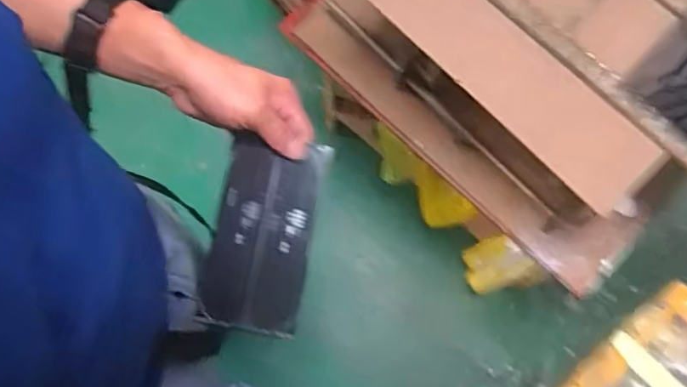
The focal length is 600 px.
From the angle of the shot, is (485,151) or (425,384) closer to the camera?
(485,151)

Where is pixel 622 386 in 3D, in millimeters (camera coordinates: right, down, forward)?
(255, 177, 543)

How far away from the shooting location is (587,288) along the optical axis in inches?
35.75

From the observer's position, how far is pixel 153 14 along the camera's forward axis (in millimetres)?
478

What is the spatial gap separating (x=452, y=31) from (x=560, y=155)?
0.203m

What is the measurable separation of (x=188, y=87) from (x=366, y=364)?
113.3 cm

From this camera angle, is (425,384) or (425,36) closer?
(425,36)

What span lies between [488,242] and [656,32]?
623 millimetres

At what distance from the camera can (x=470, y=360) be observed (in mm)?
1408

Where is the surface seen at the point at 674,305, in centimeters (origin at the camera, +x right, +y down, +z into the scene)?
(31.0, 10.5, 55.6)

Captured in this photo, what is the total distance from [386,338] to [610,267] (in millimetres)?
700

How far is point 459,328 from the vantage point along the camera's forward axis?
1436 mm

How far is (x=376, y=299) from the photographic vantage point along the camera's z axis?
1.513 meters

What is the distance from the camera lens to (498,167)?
91.7 cm

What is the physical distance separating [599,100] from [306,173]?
0.408 metres

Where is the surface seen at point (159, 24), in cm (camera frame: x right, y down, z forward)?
(-14.4, -13.3, 47.3)

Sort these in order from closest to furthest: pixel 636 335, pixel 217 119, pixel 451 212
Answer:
pixel 217 119 → pixel 636 335 → pixel 451 212

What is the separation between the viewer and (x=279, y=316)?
0.510 metres

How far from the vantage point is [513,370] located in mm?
1376

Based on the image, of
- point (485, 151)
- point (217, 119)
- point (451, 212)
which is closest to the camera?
point (217, 119)

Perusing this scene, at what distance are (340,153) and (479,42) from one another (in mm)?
847

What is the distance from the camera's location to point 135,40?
0.472 m

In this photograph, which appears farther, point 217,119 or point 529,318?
point 529,318
